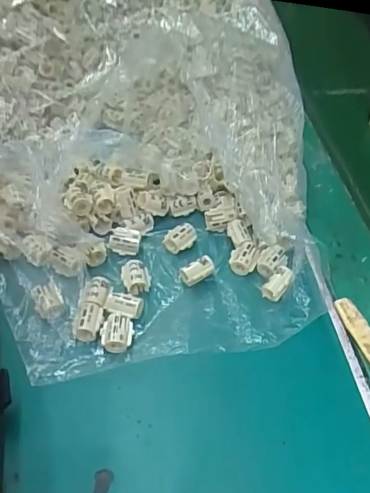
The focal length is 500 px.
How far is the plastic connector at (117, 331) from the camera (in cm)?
30.8
